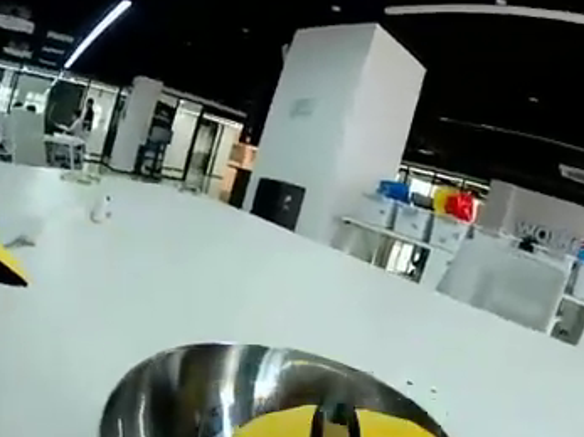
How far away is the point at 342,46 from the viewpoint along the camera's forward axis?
290.2 cm

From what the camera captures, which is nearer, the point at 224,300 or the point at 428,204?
the point at 224,300

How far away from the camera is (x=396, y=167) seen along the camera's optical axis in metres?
3.389

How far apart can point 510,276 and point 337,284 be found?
0.699 m

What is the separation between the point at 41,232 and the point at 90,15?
198.57 inches

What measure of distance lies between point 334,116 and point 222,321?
102.83 inches

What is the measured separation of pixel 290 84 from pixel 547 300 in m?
2.950

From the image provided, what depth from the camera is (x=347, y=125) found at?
277.3cm

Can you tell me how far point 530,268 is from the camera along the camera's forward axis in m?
1.020

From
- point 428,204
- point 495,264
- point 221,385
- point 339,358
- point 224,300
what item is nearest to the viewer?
point 221,385

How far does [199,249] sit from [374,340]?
473 mm

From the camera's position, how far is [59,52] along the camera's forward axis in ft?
17.365

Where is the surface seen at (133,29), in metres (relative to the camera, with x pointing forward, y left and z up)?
(4.263, 2.364, 2.738)

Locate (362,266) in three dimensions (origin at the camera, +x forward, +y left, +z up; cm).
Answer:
(113.0, -22.9, -15.6)

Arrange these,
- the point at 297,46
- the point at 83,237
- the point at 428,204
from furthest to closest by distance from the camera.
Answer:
the point at 297,46, the point at 428,204, the point at 83,237

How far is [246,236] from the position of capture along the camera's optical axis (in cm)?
113.0

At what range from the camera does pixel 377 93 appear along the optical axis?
2.932 metres

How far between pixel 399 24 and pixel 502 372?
125.51 inches

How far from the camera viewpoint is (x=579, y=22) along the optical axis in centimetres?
162.4

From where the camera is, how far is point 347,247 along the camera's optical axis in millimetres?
3026

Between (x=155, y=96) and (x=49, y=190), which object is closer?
(x=49, y=190)

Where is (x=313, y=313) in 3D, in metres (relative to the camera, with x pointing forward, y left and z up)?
(0.617, -0.037, -0.169)
